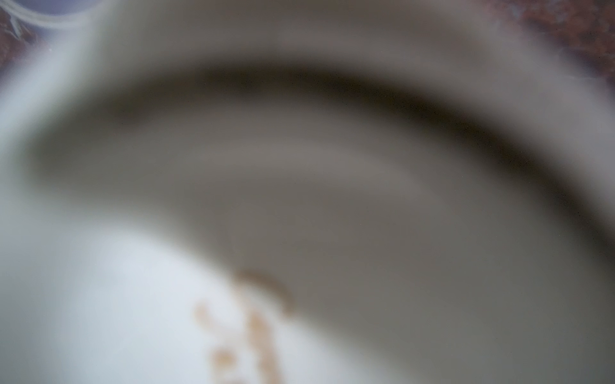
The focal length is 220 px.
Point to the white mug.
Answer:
(116, 299)

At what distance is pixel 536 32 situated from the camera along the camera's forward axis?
0.125 m

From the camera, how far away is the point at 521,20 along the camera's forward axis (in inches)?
4.96

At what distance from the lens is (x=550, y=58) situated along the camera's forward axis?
126 millimetres

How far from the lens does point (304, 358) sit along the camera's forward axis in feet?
0.240
